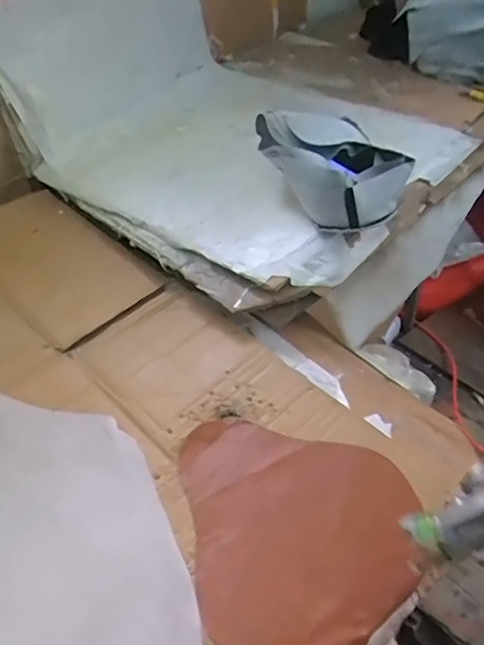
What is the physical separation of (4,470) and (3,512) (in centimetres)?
5.9

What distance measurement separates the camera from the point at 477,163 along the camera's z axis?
1037 millimetres

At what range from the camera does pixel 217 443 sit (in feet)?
2.447

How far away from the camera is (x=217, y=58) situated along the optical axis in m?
1.410

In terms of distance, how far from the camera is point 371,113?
1146mm

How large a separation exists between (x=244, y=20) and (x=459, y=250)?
2.886 feet

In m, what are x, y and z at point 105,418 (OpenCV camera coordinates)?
(-0.192, 0.134, 0.765)

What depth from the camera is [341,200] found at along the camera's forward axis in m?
0.855

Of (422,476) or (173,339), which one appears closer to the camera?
(422,476)

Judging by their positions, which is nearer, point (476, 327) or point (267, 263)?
point (267, 263)

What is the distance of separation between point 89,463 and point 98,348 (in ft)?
0.764

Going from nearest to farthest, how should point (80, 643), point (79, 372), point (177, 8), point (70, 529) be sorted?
point (80, 643) → point (70, 529) → point (79, 372) → point (177, 8)

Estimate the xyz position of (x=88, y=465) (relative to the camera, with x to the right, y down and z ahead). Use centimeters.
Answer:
(-19.9, 18.5, 70.4)

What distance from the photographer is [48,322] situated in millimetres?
924

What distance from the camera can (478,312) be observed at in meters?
1.674

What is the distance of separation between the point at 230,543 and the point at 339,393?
274 mm

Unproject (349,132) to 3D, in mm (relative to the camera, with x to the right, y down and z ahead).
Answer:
(196, -345, 989)

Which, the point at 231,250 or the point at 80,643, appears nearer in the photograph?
the point at 80,643

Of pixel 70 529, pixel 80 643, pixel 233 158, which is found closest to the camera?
pixel 80 643

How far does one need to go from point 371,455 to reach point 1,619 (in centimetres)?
47.3

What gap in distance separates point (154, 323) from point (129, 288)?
108mm

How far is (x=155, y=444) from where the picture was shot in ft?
2.483

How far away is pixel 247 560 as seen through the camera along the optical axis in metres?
0.640
